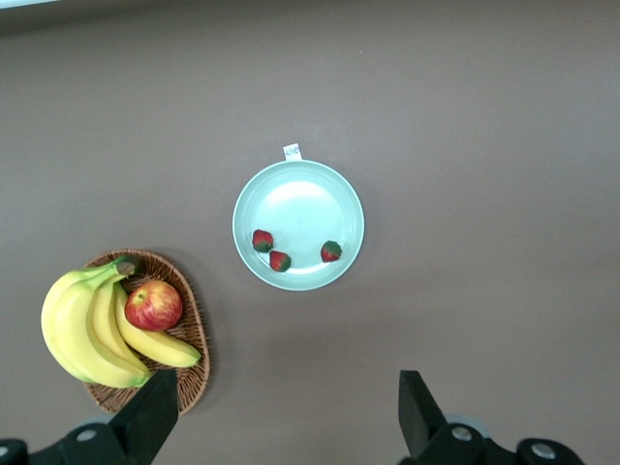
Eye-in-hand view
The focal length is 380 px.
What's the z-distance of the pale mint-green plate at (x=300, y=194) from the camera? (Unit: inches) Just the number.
22.8
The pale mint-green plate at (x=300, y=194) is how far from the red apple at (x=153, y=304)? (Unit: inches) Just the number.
10.5
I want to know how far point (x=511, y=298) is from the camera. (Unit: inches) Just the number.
23.4
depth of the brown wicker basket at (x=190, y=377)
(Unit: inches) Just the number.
23.2
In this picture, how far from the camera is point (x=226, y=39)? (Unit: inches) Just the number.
22.3
